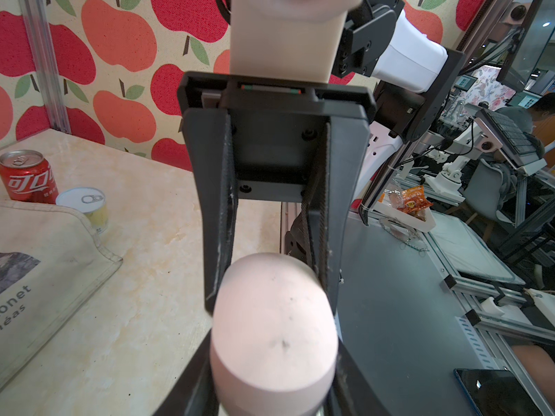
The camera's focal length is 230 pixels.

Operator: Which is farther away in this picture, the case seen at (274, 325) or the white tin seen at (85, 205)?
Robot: The white tin lies farther out.
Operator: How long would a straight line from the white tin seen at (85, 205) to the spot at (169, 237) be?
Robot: 160 mm or so.
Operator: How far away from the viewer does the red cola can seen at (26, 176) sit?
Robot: Roughly 380 mm from the viewpoint.
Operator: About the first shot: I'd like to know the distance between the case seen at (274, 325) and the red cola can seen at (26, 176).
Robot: I'd say 533 mm.
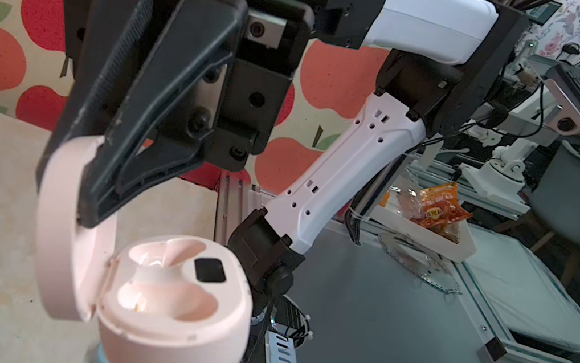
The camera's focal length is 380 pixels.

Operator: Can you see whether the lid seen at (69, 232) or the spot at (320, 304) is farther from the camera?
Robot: Probably the spot at (320, 304).
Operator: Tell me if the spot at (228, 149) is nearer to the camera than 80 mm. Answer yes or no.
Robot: No
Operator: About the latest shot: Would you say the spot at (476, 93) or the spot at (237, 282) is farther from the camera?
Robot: The spot at (476, 93) sits farther back.
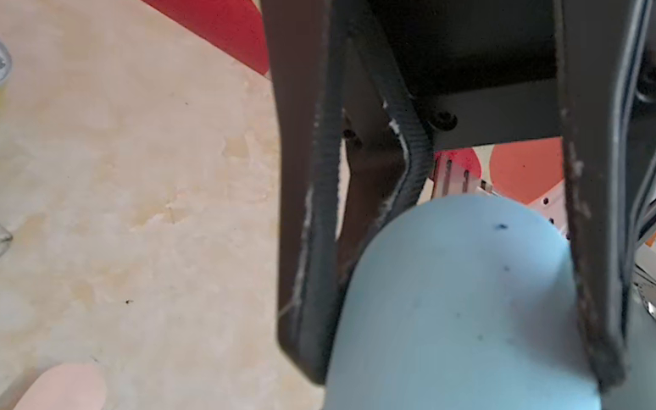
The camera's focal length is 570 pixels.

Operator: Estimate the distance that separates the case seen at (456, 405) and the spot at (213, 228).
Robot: 490 mm
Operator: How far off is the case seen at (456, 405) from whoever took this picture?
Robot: Maybe 77 mm.
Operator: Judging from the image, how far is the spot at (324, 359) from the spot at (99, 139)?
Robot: Looks like 514 mm.
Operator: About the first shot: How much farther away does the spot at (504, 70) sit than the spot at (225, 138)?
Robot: The spot at (504, 70) is farther by 342 mm.
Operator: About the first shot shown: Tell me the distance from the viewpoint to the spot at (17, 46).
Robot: About 553 mm from the camera.
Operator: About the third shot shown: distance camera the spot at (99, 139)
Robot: The spot at (99, 139) sits about 564 mm away.
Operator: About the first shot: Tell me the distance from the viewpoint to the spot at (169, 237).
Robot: Roughly 506 mm from the viewpoint.
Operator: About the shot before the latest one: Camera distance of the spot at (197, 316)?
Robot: I'd say 92 mm.
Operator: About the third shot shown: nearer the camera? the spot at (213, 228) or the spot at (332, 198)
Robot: The spot at (332, 198) is nearer.
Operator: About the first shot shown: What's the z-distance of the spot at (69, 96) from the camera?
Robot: Estimated at 675 mm.
